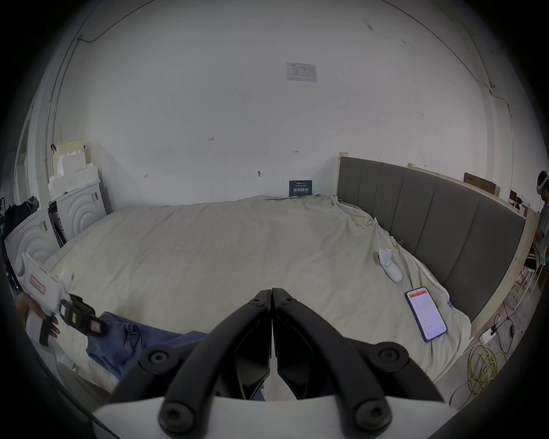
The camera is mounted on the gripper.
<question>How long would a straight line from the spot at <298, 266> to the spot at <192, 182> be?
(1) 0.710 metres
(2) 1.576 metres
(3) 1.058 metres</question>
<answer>3</answer>
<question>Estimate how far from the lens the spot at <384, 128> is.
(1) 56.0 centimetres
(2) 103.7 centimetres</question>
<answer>2</answer>
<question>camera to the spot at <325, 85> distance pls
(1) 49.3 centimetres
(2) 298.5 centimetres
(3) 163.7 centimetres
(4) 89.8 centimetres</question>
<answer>4</answer>
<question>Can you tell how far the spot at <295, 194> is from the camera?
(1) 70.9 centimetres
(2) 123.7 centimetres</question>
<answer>2</answer>
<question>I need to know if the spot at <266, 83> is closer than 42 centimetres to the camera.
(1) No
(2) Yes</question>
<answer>1</answer>
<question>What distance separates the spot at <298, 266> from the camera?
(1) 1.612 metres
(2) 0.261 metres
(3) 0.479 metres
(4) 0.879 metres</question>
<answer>3</answer>
